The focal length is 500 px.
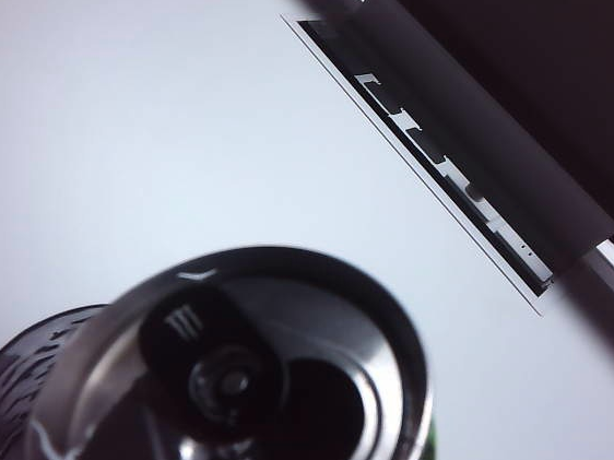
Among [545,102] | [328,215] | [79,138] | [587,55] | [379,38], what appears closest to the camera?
[79,138]

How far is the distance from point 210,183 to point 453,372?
213mm

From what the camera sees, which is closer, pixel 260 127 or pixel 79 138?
pixel 79 138

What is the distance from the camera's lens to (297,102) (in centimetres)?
45.1

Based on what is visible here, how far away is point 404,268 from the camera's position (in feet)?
1.253

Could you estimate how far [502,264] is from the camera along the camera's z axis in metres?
0.435

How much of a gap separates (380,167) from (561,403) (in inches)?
9.19

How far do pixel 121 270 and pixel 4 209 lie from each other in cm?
7.0

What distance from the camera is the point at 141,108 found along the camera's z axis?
0.364 metres

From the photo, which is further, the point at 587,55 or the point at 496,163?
the point at 496,163

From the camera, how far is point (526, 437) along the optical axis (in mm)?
335

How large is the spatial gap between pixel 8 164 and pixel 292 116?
22.3cm

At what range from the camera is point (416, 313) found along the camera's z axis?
1.179 ft

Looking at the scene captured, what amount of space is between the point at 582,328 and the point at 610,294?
76 millimetres

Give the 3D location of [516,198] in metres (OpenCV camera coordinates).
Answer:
(0.213, -0.032, 0.503)

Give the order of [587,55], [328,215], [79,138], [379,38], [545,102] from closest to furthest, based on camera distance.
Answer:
[79,138] → [328,215] → [587,55] → [545,102] → [379,38]

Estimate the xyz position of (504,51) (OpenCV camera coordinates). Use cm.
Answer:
(19.9, -17.9, 49.7)

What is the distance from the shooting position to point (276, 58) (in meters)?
0.478

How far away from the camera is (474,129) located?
0.518 metres

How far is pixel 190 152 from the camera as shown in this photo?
358mm

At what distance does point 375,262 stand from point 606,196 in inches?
10.26

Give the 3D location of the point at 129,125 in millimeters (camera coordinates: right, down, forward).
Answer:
(-124, -73, 349)

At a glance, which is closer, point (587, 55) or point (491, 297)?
point (491, 297)
